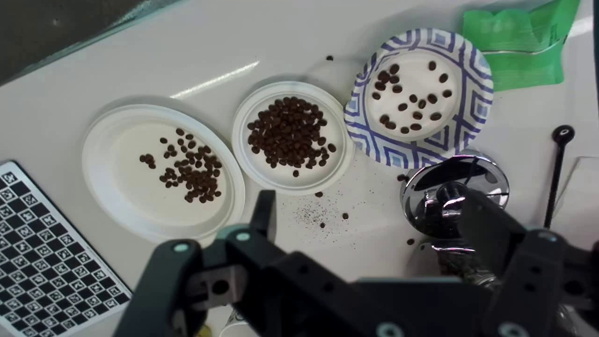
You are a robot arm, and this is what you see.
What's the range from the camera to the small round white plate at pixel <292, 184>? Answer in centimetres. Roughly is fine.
In camera coordinates, the small round white plate at pixel <292, 184> has a depth of 45cm.
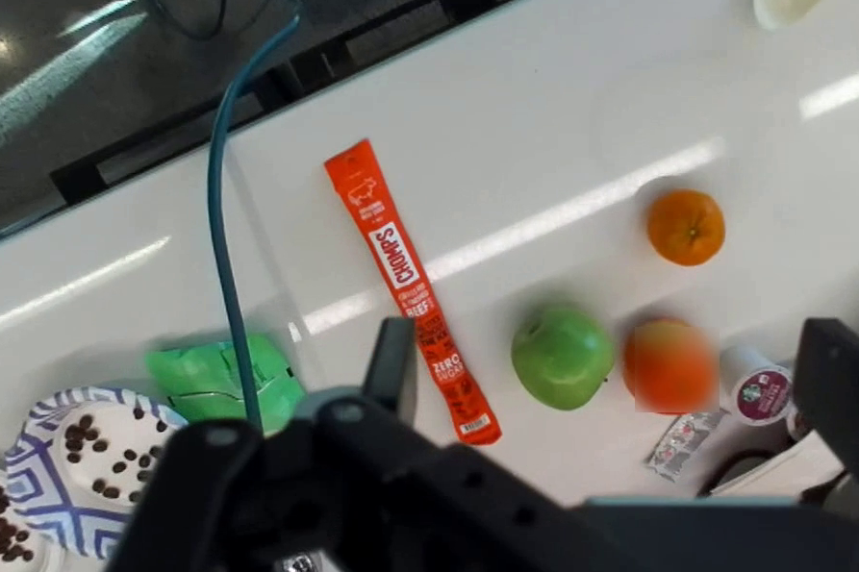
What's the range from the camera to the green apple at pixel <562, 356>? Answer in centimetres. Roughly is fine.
In camera coordinates, the green apple at pixel <562, 356> has a depth of 48cm.
